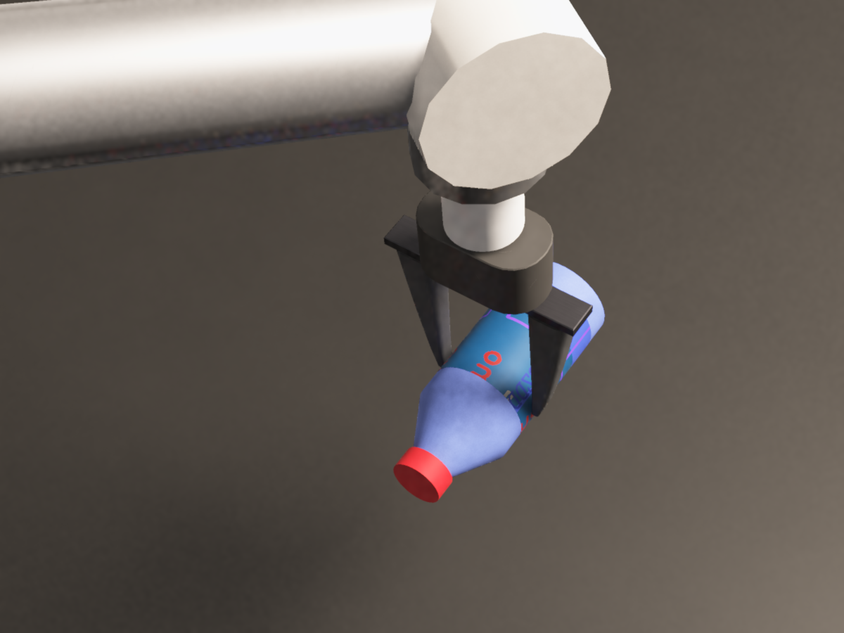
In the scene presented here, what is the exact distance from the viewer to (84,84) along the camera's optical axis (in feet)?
2.10

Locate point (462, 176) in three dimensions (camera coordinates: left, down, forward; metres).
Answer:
(-0.018, -0.061, 0.726)

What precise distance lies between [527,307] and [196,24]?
0.833 feet

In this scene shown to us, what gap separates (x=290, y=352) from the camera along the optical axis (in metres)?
1.24

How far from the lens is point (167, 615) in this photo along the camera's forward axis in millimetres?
1104

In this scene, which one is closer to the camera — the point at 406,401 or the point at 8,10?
the point at 8,10

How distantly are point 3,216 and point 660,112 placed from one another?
0.54 metres

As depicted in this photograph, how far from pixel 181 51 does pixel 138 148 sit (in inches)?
1.68

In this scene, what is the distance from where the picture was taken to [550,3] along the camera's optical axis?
0.70m

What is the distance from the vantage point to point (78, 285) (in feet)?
4.20

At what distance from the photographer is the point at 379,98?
2.273 feet

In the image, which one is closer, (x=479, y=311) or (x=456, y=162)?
(x=456, y=162)

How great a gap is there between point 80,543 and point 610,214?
0.49 metres

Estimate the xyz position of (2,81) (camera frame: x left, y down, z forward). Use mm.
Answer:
(158, -88, 630)

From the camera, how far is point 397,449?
118.9 centimetres

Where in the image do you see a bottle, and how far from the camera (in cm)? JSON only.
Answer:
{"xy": [483, 396], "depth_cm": 90.9}

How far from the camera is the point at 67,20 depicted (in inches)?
25.49

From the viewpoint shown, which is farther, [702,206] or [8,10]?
[702,206]
